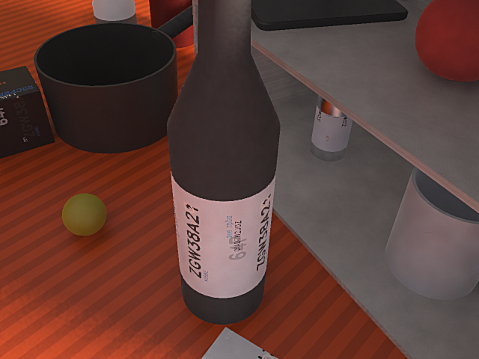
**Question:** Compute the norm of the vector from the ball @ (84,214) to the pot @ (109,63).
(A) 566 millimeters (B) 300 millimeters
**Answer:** (B)

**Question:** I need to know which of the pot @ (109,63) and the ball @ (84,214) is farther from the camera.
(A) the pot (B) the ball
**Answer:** (A)

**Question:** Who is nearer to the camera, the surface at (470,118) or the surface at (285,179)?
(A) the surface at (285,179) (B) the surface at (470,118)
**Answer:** (B)

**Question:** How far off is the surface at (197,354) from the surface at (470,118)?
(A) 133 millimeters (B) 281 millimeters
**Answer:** (B)

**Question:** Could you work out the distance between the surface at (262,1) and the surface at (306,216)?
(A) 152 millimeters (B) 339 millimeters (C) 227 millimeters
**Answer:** (C)

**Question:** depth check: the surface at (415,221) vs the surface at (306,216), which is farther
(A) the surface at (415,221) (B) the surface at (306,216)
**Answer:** (B)

